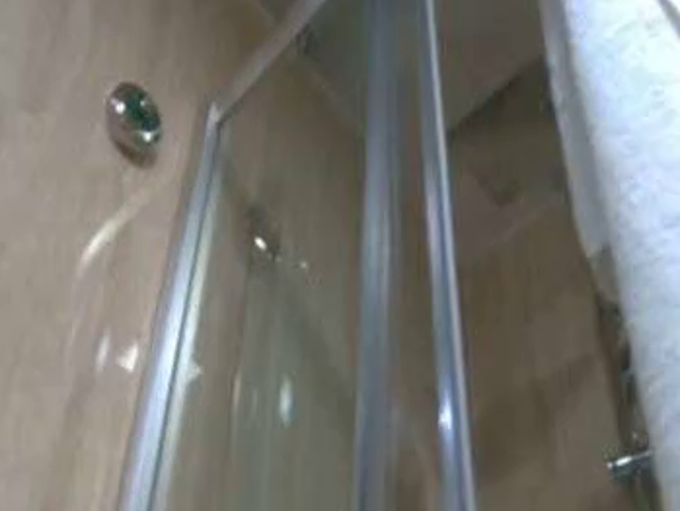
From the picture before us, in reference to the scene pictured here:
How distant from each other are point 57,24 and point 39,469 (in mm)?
528

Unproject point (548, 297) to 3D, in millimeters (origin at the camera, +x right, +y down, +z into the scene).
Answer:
(492, 76, 1508)

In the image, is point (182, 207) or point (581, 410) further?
point (581, 410)

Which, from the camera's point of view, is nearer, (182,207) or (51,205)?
(51,205)

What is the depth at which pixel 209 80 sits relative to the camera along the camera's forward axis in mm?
1222

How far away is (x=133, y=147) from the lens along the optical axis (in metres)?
1.01

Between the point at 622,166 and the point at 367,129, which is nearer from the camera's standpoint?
the point at 622,166

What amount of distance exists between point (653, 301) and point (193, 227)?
753 millimetres

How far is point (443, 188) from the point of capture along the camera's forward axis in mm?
666

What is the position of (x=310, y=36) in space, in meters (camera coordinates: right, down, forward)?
(-0.048, -0.259, 1.044)

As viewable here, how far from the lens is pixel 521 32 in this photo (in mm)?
1114

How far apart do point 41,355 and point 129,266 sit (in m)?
0.18

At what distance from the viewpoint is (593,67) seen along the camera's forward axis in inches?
20.40

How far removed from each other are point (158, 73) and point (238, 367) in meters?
0.49

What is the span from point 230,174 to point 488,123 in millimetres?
504

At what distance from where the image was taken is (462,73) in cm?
116.2

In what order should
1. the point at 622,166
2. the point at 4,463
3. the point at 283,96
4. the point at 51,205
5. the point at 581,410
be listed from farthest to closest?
the point at 581,410
the point at 283,96
the point at 51,205
the point at 4,463
the point at 622,166

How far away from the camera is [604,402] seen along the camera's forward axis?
1297mm

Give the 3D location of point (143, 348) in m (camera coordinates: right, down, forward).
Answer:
(-0.279, 0.099, 0.892)

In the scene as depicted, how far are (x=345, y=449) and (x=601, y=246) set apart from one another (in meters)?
0.25

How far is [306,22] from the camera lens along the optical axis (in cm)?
104.3

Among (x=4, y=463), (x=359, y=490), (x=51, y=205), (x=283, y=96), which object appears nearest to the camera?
(x=359, y=490)

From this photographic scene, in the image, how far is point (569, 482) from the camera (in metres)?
1.28
